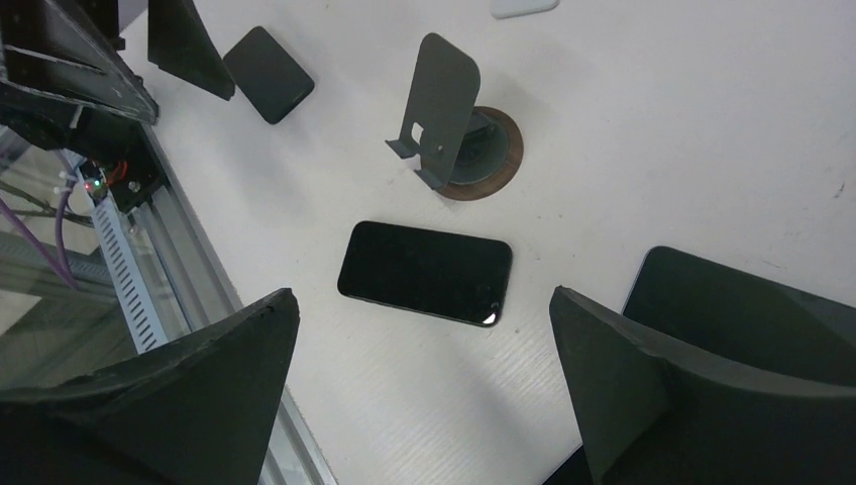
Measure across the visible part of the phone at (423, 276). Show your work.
True size ~ 7.0 cm
Edges: (416, 311), (433, 231)
Size in pixels = sqrt((433 - 416)**2 + (311 - 231)**2) = 82 px
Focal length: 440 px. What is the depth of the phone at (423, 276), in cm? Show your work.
Depth = focal length * true size / size in pixels = 440 * 7.0 / 82 = 37.6 cm
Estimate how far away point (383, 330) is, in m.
0.370
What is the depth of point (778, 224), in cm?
30.0
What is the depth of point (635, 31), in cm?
38.3
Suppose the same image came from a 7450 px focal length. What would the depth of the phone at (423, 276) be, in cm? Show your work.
Depth = focal length * true size / size in pixels = 7450 * 7.0 / 82 = 636.0 cm
